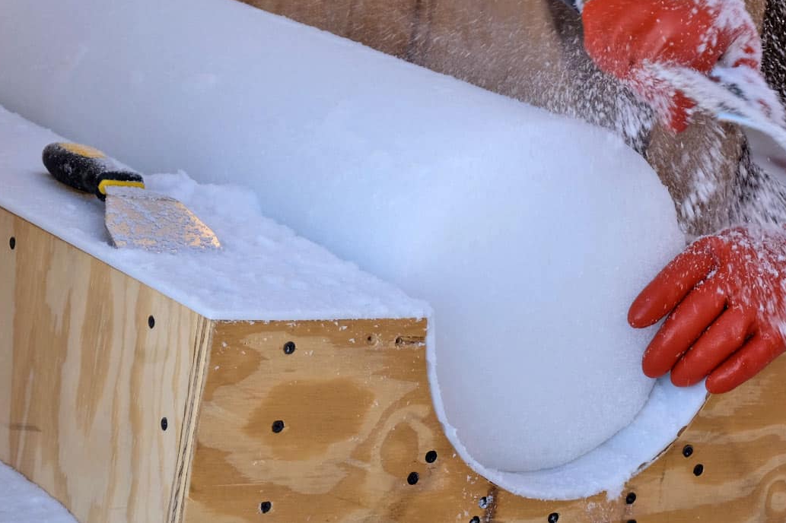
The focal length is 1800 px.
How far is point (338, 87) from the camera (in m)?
1.702
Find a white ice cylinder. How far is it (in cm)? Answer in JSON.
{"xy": [360, 176], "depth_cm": 158.8}
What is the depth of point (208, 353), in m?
1.371
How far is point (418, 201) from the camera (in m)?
1.526
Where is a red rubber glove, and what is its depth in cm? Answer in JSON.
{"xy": [784, 283], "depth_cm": 166.2}
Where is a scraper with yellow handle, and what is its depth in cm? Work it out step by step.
Position in the image: (128, 202)
Edge pixels: (46, 147), (217, 247)
Span in pixels = sqrt((217 - 46)^2 + (247 - 147)^2) = 198 px
Physical span: about 16.9 cm
Depth = focal length * physical span / span in pixels = 1800 * 16.9 / 198 = 153.6 cm
